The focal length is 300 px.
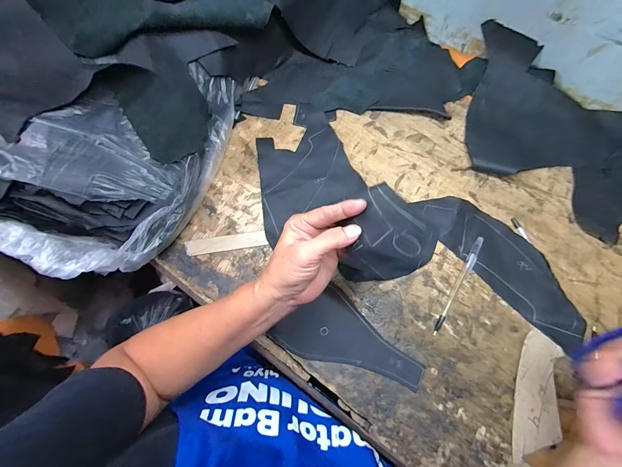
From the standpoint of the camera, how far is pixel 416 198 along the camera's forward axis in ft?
1.54

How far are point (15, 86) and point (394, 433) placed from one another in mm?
651

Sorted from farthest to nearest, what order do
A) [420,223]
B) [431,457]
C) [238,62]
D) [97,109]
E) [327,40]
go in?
[327,40]
[238,62]
[97,109]
[431,457]
[420,223]

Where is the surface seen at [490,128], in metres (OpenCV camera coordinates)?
(0.304, -0.179, 0.504)

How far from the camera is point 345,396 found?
37.8 cm

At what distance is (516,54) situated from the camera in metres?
0.50

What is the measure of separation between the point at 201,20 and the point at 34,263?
0.40 metres

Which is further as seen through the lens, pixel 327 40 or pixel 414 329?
pixel 327 40

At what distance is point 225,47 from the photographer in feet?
1.48

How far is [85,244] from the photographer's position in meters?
0.42

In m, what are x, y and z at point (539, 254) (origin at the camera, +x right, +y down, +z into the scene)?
(0.332, 0.030, 0.431)

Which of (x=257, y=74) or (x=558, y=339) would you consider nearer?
(x=558, y=339)

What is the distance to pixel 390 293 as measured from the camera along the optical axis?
16.64 inches

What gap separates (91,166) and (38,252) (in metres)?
0.16

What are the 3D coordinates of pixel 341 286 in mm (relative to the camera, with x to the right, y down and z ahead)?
(43, 75, 425)

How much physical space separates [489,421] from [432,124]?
0.45 meters

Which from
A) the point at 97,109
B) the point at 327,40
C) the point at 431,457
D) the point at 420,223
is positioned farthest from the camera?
the point at 327,40

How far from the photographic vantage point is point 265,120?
0.51 metres

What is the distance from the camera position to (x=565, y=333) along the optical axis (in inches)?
15.30

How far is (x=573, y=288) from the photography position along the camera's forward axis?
429mm

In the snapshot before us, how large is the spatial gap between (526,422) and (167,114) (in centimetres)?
61.6

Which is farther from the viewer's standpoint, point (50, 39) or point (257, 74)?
point (257, 74)

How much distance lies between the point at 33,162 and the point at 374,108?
48.7cm
